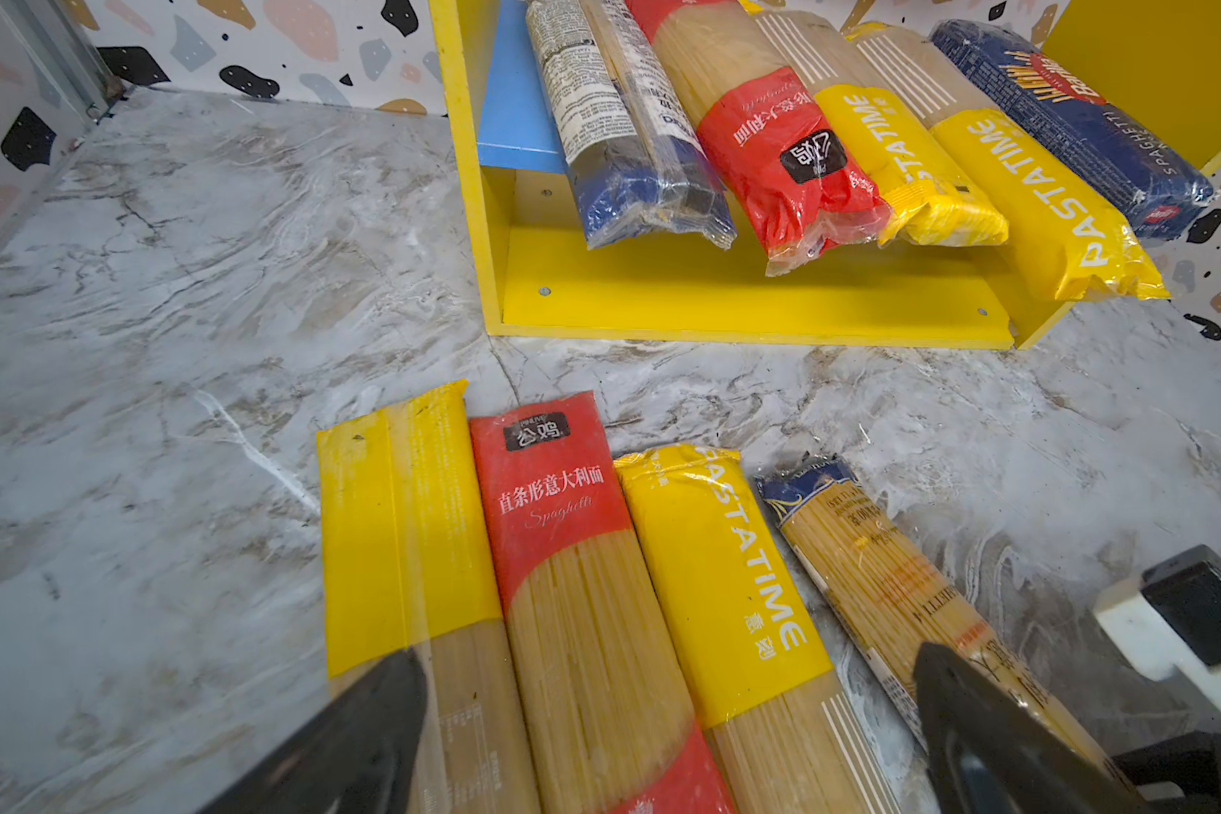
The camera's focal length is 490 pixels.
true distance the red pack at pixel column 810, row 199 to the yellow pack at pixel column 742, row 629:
21cm.
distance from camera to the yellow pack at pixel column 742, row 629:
26cm.
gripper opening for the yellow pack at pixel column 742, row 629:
8cm.
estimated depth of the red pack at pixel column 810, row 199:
25cm.
